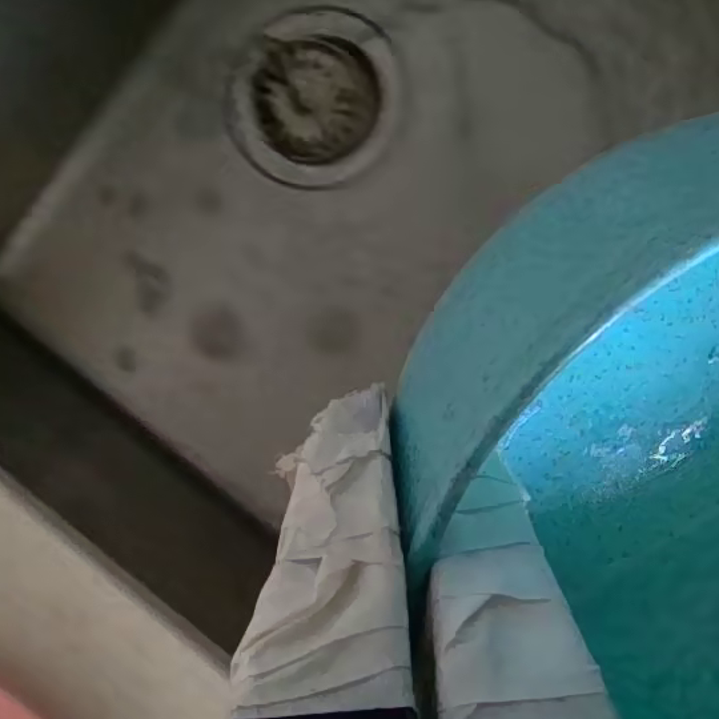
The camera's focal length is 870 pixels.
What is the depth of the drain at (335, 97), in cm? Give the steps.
Physical size ≈ 10.4 cm
Opposite edges: (231, 97), (397, 97)
Size in the image = 397 - 231 = 166 px
Depth = focal length * physical size / size in the image = 870 * 10.4 / 166 = 54.5 cm
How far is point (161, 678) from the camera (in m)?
0.343
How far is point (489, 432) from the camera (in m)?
0.089
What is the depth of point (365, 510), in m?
0.096
